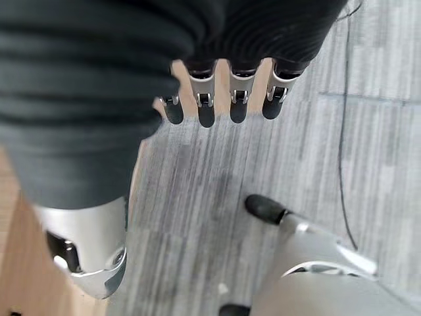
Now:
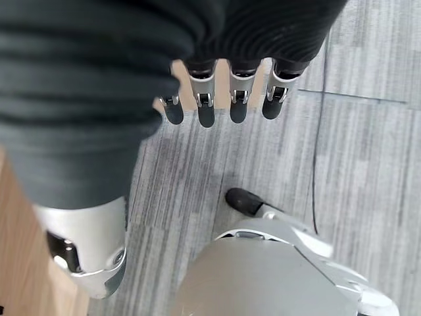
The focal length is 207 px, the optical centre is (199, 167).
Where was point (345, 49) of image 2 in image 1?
[366, 49]
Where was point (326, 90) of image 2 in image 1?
[348, 92]
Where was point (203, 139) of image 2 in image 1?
[221, 145]
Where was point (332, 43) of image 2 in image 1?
[353, 44]
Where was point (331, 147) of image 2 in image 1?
[355, 152]
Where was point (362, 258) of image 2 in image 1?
[390, 267]
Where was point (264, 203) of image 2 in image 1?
[286, 210]
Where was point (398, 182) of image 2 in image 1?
out of view
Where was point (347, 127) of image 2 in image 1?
[372, 130]
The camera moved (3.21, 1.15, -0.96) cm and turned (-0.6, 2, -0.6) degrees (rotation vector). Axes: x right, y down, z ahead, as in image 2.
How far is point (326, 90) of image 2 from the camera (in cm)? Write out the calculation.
Same point in image 1: (348, 92)
Lens distortion: small
Corrected for the turn = (348, 92) rotated by (0.6, -2, 0.6) degrees = (339, 93)
Parallax in x = 339 - 326 = 13 px
Pixels from centre = 339 - 199 = 140 px
Depth = (focal length * move right - pixels from centre * move ahead) / parallax = (207 * 3.21 - 140 * (-0.96)) / 13 = (664.47 - (-134.4)) / 13 = 798.87 / 13 = 61.5 cm
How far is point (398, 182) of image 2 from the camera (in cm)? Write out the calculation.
Same point in image 1: out of view, so can't triangulate
Estimated depth ~ 56.7 cm
